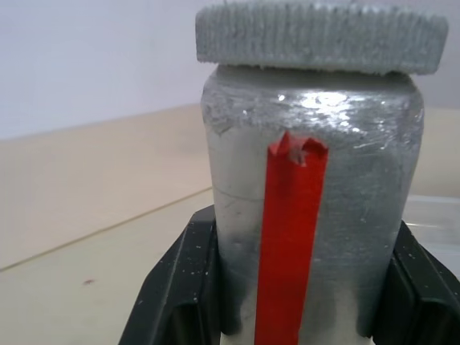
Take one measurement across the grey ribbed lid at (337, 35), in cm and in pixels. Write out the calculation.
Physical size ≈ 4.6 cm
Endpoints: (196, 28), (444, 42)
Apparent size = √((444 - 196)² + (42 - 28)²) = 248 px
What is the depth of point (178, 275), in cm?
6.3
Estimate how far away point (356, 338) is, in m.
0.072
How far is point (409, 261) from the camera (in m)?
0.066
